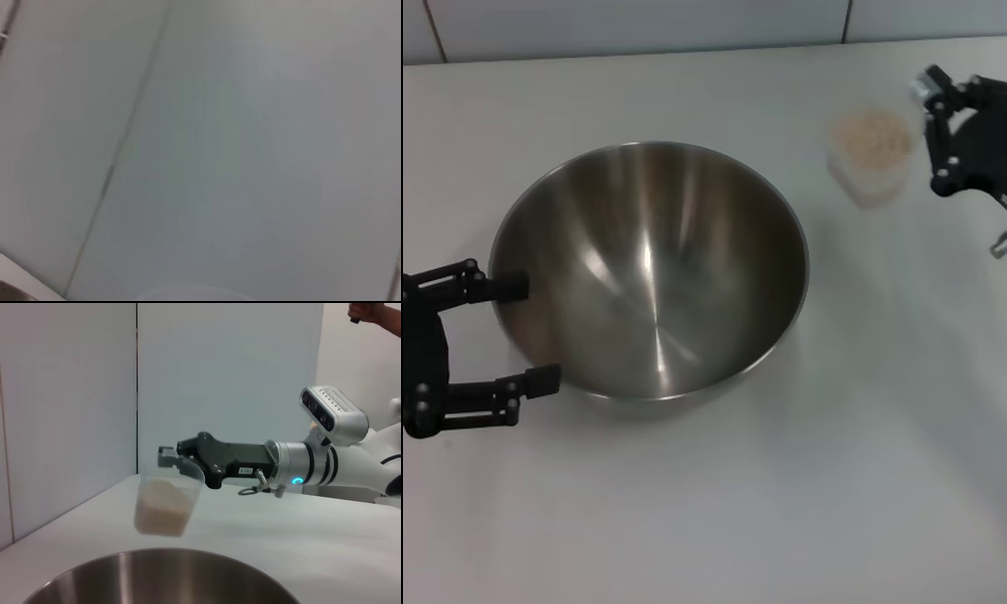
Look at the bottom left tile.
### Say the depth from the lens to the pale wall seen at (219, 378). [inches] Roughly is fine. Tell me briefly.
34 inches from the camera.

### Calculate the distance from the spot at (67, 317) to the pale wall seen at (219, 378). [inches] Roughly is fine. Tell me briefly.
Around 14 inches, point to point.

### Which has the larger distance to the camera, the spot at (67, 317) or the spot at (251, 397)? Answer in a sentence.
The spot at (251, 397) sits farther back.

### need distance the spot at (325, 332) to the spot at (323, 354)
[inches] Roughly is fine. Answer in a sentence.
I get 5 inches.

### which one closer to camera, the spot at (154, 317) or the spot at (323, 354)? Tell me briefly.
Looks like the spot at (154, 317).

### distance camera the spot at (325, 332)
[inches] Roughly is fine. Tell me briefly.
Roughly 96 inches.

